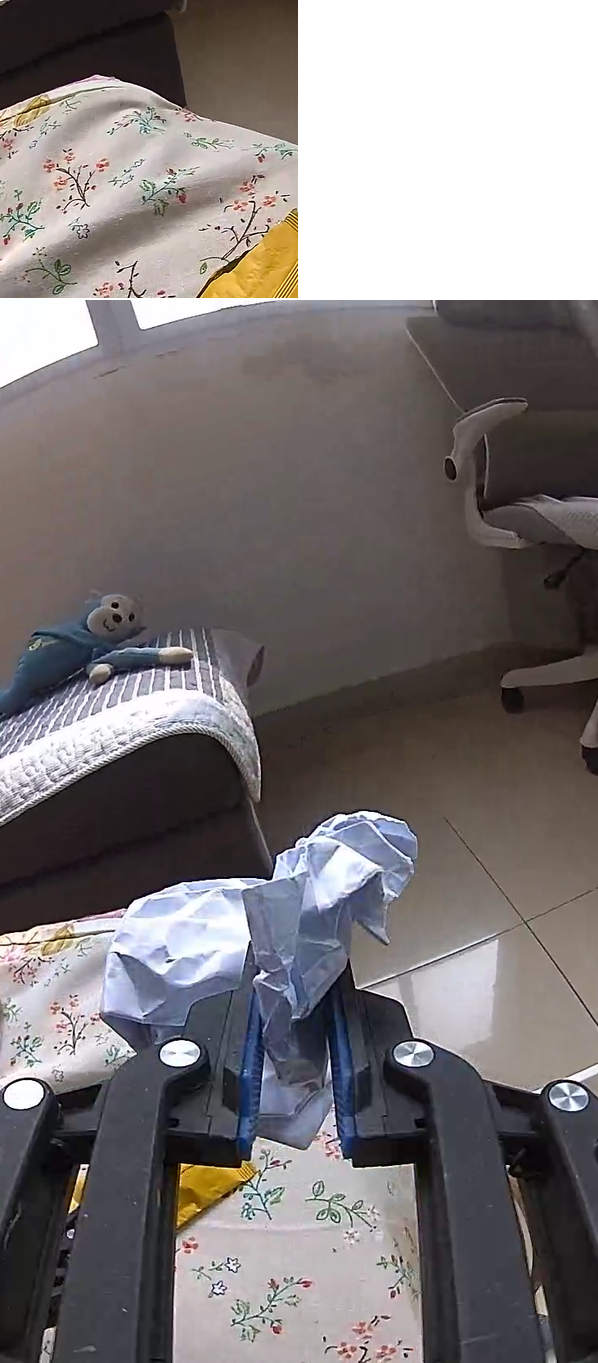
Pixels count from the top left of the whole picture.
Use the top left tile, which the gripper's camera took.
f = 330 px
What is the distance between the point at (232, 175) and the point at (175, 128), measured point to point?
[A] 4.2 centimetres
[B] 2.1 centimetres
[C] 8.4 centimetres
[C]
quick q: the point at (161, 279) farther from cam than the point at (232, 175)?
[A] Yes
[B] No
[B]
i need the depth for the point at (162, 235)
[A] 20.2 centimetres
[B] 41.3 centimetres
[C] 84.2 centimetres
[A]
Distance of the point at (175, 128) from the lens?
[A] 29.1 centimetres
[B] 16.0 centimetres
[A]
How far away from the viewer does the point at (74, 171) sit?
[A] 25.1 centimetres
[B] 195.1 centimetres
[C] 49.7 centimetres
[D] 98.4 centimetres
[A]
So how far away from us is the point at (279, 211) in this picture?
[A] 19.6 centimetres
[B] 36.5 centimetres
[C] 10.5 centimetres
[A]
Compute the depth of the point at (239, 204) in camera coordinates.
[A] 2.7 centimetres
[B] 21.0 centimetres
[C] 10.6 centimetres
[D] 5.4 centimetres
[B]
